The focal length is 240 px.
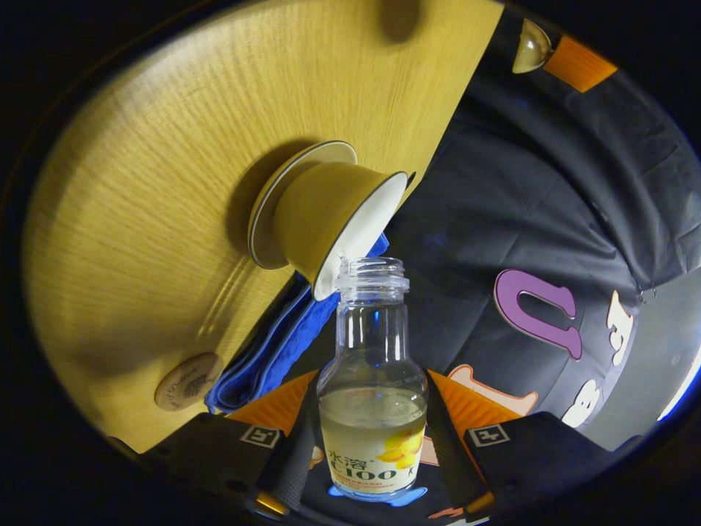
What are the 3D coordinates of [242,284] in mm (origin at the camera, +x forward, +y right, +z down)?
(174, -88, 19)

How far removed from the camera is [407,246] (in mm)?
623

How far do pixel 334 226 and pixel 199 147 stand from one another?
0.257 ft

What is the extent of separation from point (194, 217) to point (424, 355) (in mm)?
525

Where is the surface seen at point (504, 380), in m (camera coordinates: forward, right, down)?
(0.417, 0.373, 0.334)

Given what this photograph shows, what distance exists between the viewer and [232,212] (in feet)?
0.39

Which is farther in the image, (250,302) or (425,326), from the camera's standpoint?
(425,326)

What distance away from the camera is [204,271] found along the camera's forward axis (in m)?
0.12

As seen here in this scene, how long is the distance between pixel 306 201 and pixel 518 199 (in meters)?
0.87

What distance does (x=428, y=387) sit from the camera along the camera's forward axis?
10.3cm

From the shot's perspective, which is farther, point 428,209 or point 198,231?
point 428,209

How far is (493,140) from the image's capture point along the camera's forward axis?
647mm

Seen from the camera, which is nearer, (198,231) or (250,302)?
(198,231)

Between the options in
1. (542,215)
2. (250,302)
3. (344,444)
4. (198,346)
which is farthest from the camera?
(542,215)

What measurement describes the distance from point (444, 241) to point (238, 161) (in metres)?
0.62

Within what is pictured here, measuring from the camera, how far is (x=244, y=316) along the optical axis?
0.671 ft

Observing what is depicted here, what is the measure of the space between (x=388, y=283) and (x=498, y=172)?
0.88m

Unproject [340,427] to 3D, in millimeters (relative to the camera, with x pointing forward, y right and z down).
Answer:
(86, -8, 90)

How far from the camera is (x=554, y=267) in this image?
578mm

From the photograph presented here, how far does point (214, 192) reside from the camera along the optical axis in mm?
98

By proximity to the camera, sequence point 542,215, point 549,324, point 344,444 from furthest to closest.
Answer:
point 542,215 > point 549,324 > point 344,444

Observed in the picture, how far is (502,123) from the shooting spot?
1.854 ft

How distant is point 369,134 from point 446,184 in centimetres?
61.7
